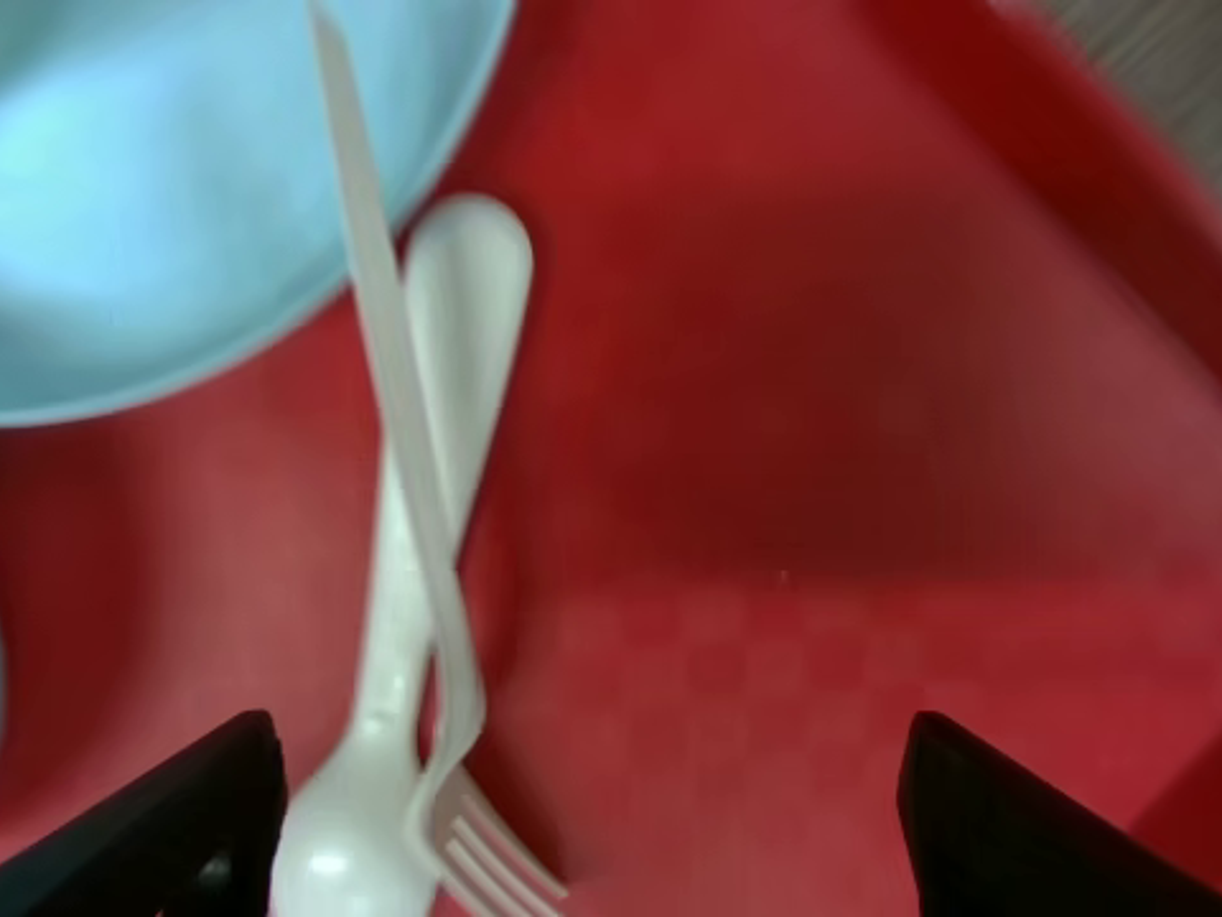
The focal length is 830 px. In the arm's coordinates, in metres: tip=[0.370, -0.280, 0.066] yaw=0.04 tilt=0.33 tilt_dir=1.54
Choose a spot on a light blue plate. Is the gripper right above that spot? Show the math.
Light blue plate: at (64, 243)
Spot straight below the gripper: (587, 586)
Error right in the picture ≈ -0.093 m
Error up in the picture ≈ 0.064 m
Picture right, in the arm's axes = (cos(yaw), sin(yaw)) = (cos(0.04), sin(0.04)) = (0.999, 0.040)
Picture up, in the arm's axes = (-sin(yaw), cos(yaw)) = (-0.040, 0.999)
Move = error right · picture right + error up · picture up = -0.093 · (0.999, 0.040) + 0.064 · (-0.040, 0.999) = (-0.095, 0.060) m
Goal = tip + move = (0.370, -0.280) + (-0.095, 0.060) = (0.275, -0.220) m
Distance to move = √((-0.095)² + 0.060²) = 0.112 m
Lined up (within 0.02 m)? 0.112 ≥ 0.02, so no
